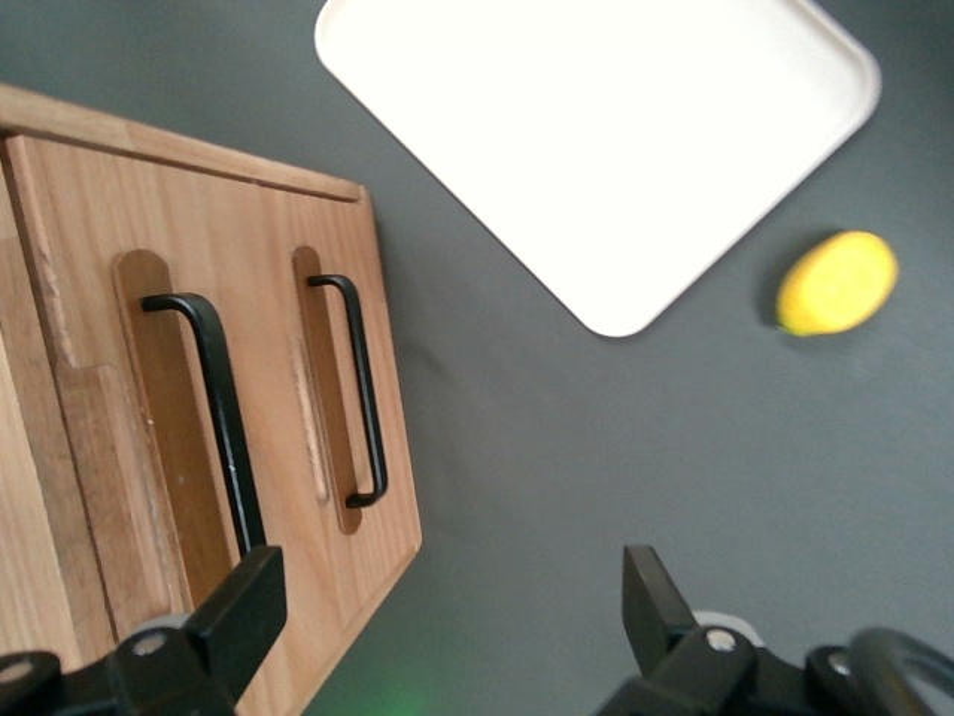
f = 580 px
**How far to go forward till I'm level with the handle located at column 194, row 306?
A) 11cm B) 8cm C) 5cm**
A

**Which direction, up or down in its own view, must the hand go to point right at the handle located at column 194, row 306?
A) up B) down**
A

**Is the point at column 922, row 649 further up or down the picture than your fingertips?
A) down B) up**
A

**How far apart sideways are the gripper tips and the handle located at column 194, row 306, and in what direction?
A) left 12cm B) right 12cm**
A

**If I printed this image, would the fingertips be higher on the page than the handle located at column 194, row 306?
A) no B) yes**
A

